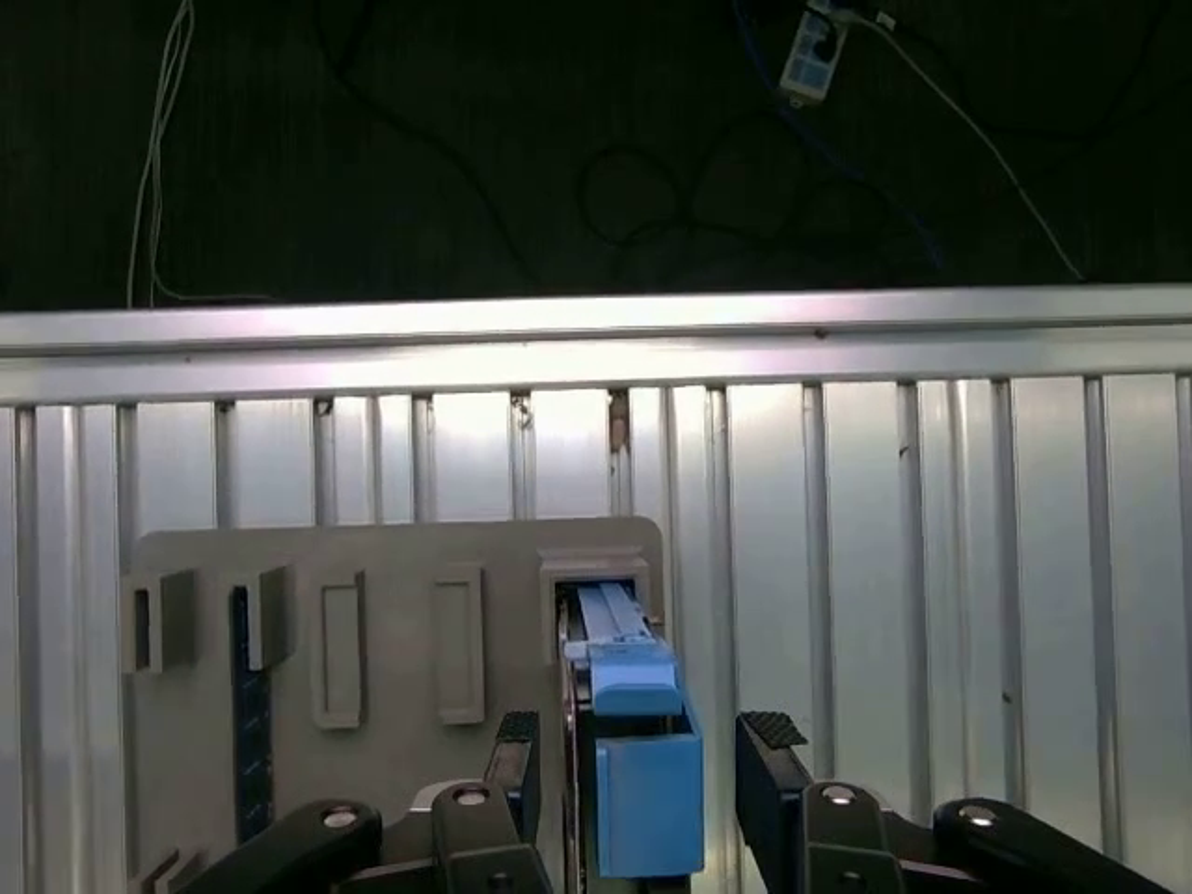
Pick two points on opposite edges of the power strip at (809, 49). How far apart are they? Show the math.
True size ≈ 7.5 cm
Edge pixels: (792, 44), (838, 60)
Apparent size = √((838 − 792)² + (60 − 44)²) = 49 px
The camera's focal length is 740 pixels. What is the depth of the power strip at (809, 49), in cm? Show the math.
Distance from the camera = focal length × true size / apparent size = 740 × 7.5 / 49 = 113.3 cm
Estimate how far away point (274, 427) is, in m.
0.297
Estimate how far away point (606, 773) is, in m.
0.139
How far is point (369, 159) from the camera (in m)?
1.136
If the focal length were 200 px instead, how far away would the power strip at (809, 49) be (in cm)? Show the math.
Distance from the camera = focal length × true size / apparent size = 200 × 7.5 / 49 = 30.6 cm
